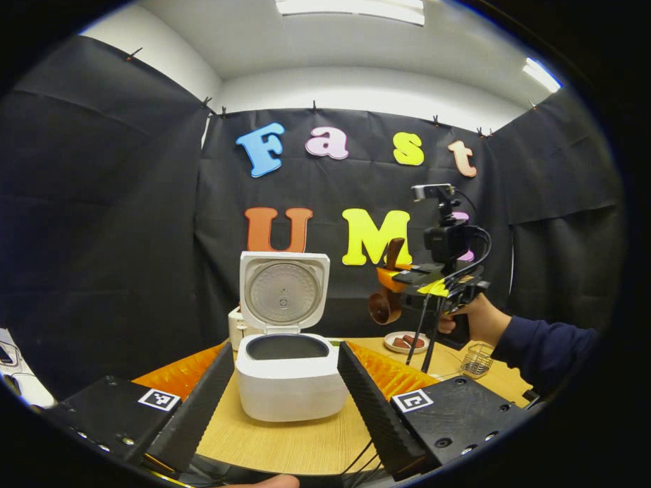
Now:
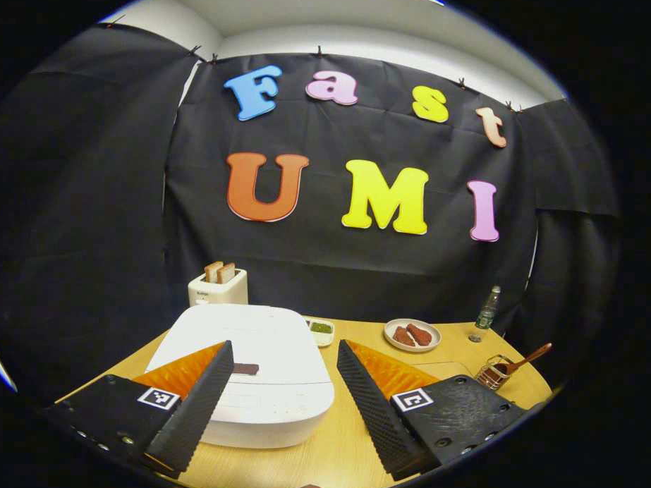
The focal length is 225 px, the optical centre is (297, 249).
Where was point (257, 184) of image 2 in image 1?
[271, 235]
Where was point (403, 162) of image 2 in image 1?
[388, 206]
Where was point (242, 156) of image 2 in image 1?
[258, 211]
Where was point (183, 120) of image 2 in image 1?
[204, 175]
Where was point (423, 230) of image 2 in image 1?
[409, 261]
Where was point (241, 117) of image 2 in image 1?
[253, 174]
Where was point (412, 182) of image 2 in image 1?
[396, 222]
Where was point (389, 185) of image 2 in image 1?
[378, 227]
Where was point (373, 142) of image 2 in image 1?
[362, 191]
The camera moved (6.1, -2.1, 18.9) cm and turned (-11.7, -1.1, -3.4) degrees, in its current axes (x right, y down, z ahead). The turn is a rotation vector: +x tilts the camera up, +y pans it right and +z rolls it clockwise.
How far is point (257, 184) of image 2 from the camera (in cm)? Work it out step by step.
Match in image 1: (271, 235)
Lens distortion: too large to triangulate
Depth ≈ 76.5 cm
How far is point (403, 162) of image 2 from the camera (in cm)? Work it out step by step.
Match in image 1: (388, 206)
Lens distortion: too large to triangulate
Depth ≈ 73.2 cm
